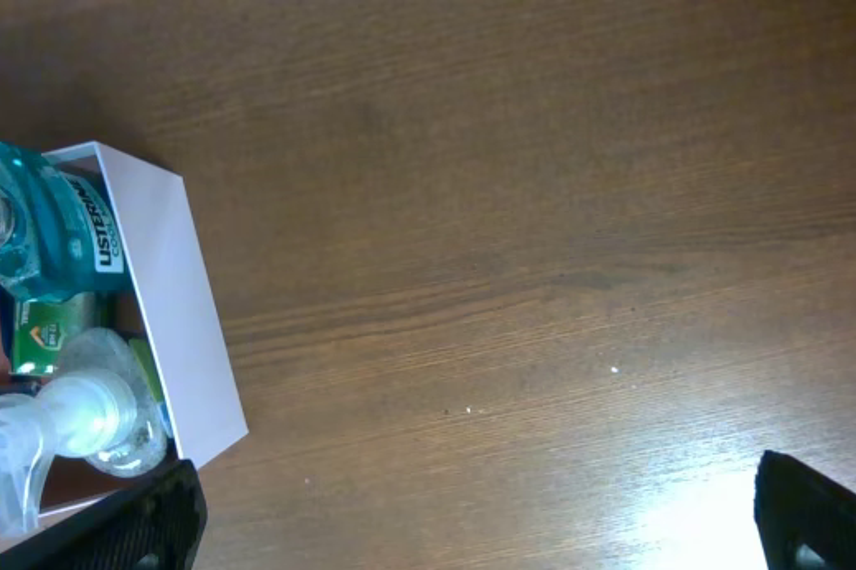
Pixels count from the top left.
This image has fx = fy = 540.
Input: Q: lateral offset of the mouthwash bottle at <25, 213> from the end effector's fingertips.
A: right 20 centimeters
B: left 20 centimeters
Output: B: left 20 centimeters
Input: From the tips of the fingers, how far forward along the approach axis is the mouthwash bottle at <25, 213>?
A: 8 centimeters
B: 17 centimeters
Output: B: 17 centimeters
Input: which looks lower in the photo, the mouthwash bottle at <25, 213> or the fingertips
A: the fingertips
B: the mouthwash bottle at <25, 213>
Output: A: the fingertips
